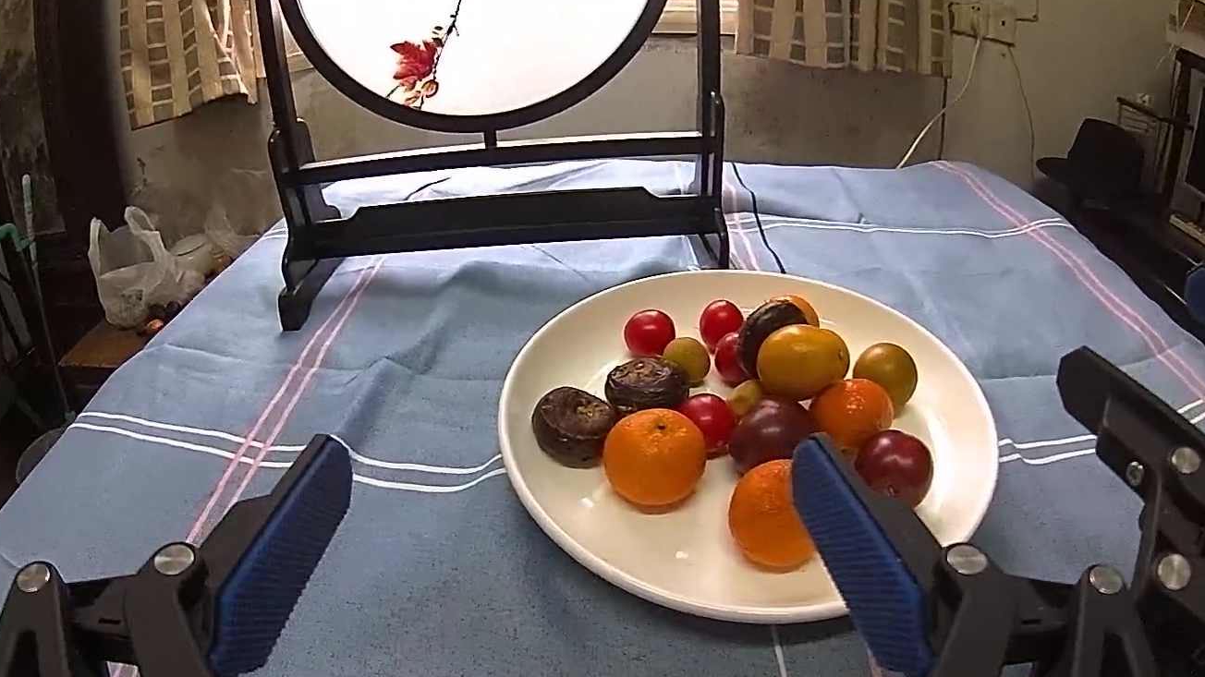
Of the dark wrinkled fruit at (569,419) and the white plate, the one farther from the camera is the dark wrinkled fruit.
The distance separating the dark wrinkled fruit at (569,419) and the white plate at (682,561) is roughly 8.5 cm.
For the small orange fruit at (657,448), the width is 4.5 cm.
